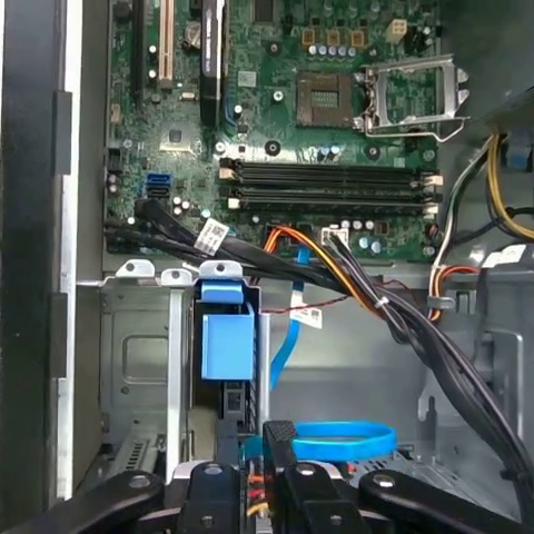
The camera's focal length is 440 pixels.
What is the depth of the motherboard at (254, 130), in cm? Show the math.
Physical span: about 23.0 cm
Edge pixels: (108, 130), (421, 130)
Apparent span = 421 - 108 = 313 px
Distance from the camera = focal length * physical span / apparent span = 440 * 23.0 / 313 = 32.3 cm
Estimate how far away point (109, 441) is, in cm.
32.8
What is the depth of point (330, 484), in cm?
10.5
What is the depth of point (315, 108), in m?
0.328
